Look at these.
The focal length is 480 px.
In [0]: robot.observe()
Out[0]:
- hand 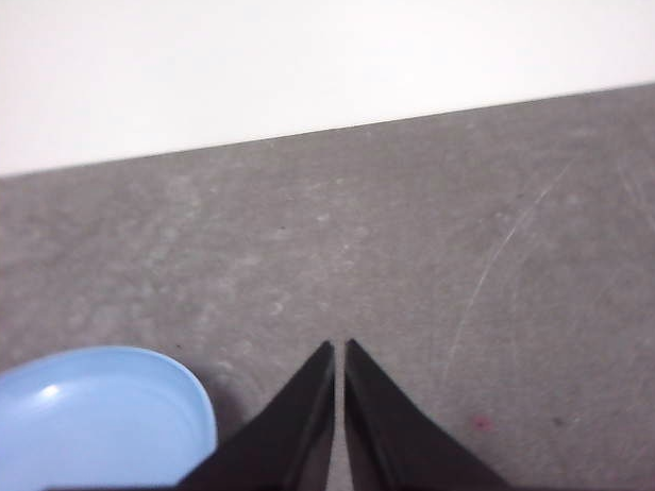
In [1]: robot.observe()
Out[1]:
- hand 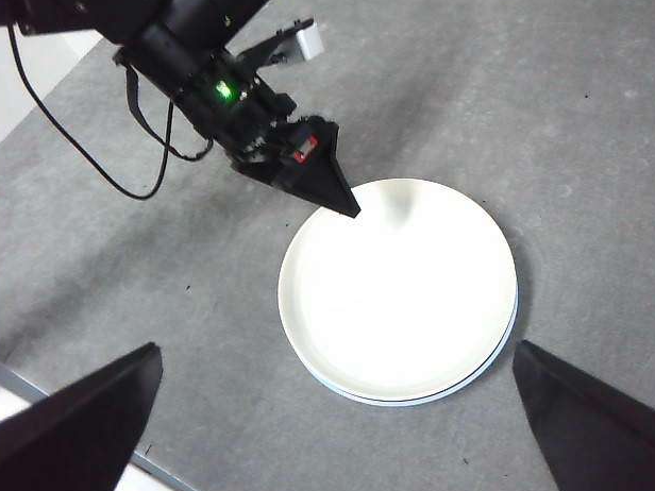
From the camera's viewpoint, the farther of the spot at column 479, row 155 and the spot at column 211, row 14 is the spot at column 479, row 155.
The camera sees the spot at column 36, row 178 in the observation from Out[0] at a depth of seventy-two centimetres.
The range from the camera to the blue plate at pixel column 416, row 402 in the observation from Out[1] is thirty-seven centimetres.
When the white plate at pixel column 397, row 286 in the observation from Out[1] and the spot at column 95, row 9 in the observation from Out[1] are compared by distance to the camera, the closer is the spot at column 95, row 9 in the observation from Out[1].
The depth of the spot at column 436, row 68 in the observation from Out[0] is sixty-three centimetres.
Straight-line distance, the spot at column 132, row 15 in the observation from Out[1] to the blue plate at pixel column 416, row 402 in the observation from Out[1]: thirty-three centimetres.
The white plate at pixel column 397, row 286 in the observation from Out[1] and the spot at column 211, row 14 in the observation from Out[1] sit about twenty-seven centimetres from each other.
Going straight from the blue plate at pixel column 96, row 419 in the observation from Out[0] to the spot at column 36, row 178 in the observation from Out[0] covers fifty-six centimetres.
